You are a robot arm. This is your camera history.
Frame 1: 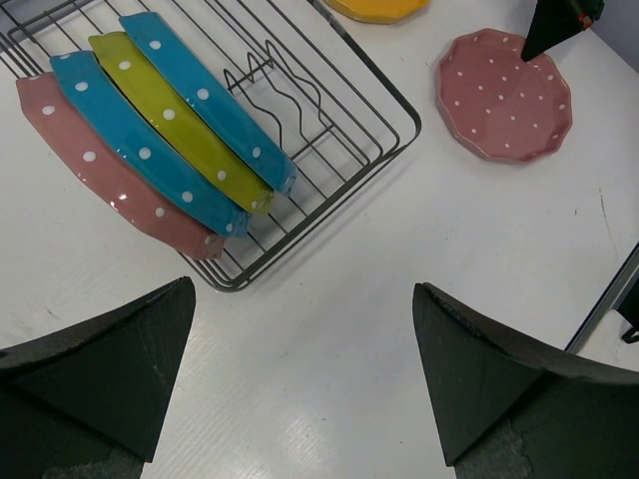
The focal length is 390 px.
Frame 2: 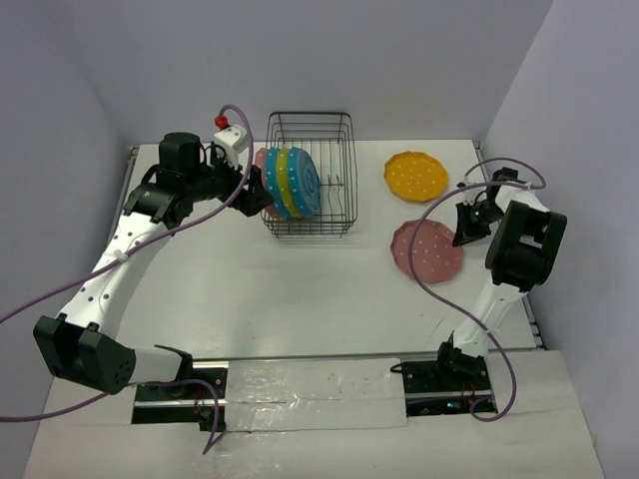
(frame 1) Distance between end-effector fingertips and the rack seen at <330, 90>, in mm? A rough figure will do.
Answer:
400 mm
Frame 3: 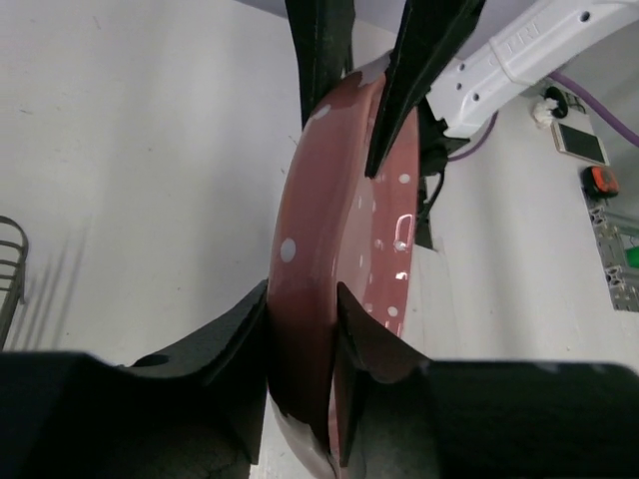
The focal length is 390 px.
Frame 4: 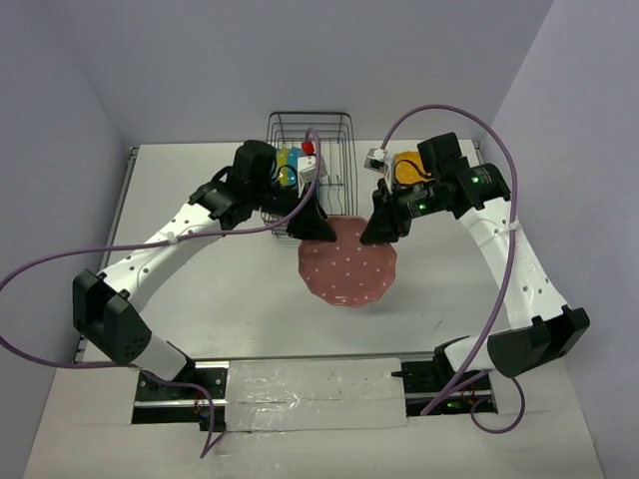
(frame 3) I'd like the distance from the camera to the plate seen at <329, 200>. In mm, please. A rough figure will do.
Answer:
114 mm
